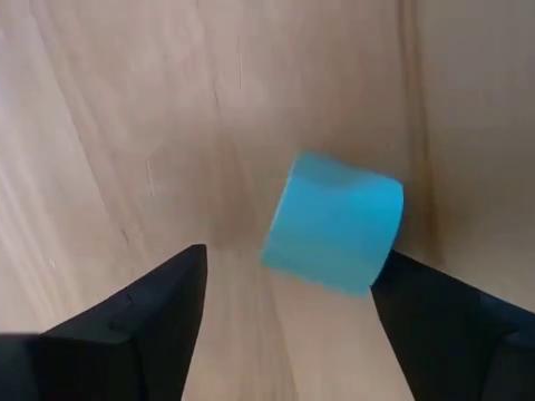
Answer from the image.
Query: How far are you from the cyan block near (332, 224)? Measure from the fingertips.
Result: Something like 2.9 cm.
